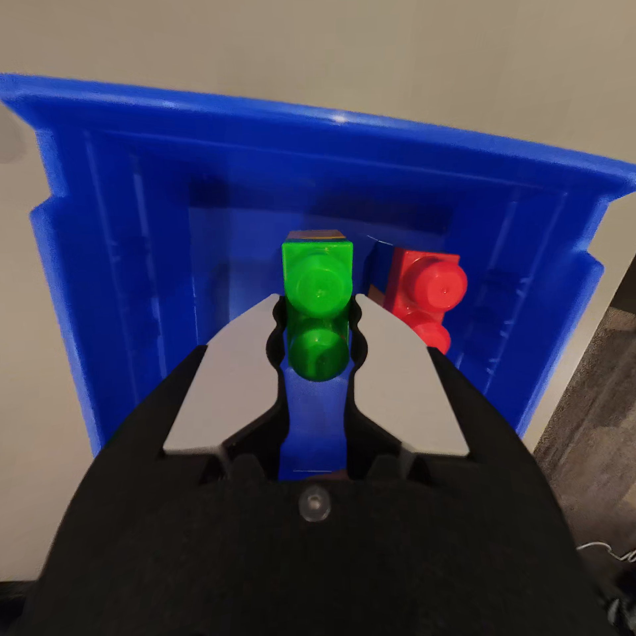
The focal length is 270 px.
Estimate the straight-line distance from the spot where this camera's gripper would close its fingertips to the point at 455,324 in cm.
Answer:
10.6

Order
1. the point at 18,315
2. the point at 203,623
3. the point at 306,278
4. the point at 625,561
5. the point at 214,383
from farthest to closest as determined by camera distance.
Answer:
the point at 625,561, the point at 18,315, the point at 306,278, the point at 214,383, the point at 203,623

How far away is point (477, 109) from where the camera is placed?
0.564ft

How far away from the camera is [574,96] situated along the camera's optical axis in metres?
0.172

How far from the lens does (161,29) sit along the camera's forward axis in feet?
0.485

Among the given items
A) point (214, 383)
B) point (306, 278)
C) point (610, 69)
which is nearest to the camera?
point (214, 383)

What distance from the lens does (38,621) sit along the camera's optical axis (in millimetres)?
39

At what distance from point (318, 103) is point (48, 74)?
0.504 ft

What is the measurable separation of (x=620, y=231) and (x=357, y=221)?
20.8cm

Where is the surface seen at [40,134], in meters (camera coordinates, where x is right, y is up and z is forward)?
(-0.089, 0.059, 0.085)

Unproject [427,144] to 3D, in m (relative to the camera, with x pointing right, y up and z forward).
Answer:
(0.037, 0.059, 0.090)

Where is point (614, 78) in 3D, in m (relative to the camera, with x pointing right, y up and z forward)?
(0.189, 0.153, 0.170)

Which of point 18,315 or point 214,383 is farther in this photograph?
point 18,315

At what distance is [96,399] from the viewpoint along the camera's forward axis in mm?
115

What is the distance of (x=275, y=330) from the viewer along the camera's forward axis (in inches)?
3.94

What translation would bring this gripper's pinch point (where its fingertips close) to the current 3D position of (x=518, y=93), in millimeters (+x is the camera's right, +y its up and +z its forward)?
(128, 133, 27)

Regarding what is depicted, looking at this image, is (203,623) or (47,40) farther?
(47,40)

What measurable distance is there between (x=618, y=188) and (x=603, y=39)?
14.9 cm

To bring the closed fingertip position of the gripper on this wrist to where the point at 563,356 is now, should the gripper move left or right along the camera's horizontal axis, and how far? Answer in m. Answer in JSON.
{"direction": "right", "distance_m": 0.229}

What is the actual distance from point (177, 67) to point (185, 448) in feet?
0.670

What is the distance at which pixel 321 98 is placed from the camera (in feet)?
0.539

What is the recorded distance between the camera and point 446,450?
0.062 m

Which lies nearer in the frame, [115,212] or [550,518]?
[550,518]

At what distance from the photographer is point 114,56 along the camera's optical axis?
0.150 m

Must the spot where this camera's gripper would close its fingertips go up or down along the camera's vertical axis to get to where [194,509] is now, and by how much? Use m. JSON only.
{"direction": "down", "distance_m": 0.044}

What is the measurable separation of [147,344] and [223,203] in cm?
10.2

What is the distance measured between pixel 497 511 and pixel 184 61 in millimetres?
239
